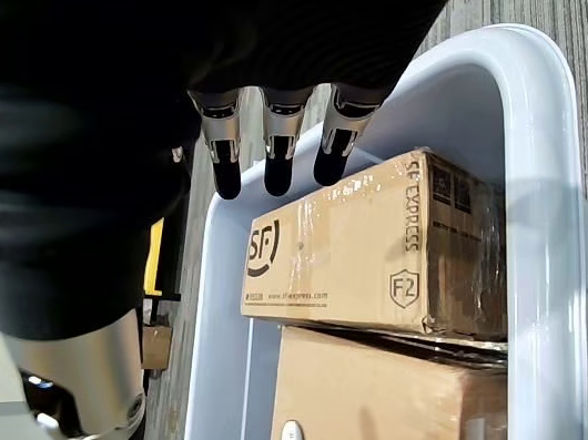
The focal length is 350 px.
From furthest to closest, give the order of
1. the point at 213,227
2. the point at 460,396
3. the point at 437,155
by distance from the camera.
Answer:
1. the point at 213,227
2. the point at 437,155
3. the point at 460,396

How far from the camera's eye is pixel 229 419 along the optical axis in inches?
17.21

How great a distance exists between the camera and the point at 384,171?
286mm

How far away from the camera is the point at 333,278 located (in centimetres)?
30.5

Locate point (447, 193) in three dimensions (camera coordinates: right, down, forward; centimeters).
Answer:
(11.1, -1.8, 27.1)

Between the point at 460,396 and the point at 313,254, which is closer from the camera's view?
the point at 460,396

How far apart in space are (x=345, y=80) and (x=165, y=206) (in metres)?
0.056

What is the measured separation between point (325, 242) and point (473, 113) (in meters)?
0.146

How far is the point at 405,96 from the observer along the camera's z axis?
24.3cm

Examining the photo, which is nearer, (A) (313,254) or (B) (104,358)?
(B) (104,358)

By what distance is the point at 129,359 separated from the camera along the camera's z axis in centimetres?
6.9

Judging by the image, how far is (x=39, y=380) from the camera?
6.1 cm

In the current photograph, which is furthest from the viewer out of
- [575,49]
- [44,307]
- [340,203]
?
[575,49]

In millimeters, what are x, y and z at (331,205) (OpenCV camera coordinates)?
(34, -13, 329)

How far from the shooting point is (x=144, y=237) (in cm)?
6.2

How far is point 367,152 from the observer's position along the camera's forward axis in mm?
305

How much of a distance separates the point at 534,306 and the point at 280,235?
262 mm

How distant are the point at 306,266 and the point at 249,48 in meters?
0.280

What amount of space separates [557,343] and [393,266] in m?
0.116

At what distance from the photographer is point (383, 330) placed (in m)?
0.278

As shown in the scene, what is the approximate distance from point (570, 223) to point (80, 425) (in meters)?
0.191

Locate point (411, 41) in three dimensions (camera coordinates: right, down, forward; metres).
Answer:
(0.026, -0.039, 0.085)

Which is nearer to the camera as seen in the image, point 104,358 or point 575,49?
point 104,358
